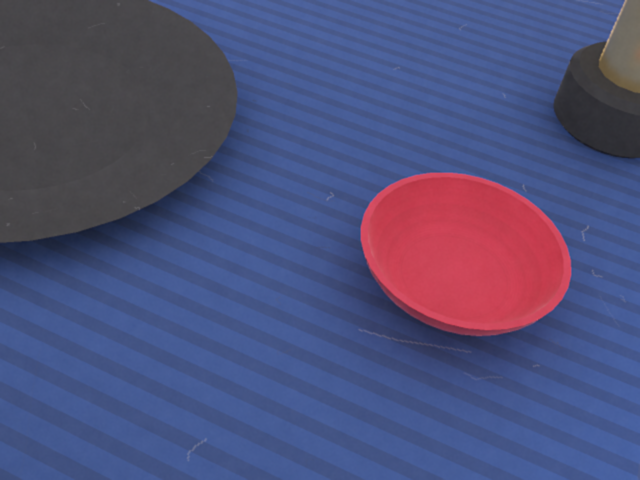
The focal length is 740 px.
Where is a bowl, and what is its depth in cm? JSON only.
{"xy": [464, 253], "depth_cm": 33.9}
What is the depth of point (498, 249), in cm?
34.0
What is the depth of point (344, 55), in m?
0.447
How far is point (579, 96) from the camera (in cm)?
39.7
